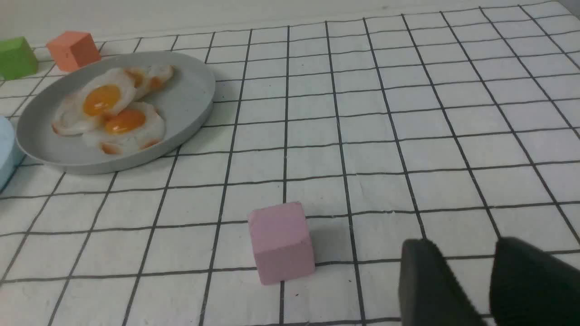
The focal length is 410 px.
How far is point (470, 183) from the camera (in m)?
0.31
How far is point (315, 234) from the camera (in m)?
0.29
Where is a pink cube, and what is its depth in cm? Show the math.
Pixel: (278, 227)
Opposite edges: (273, 206), (289, 279)
Span in the image = √((289 − 273)² + (279 − 206)²) = 75 px
Physical span ≈ 4.7 cm
Distance = focal length × physical span ÷ span in the image = 410 × 4.7 ÷ 75 = 25.7 cm
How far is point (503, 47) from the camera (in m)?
0.45
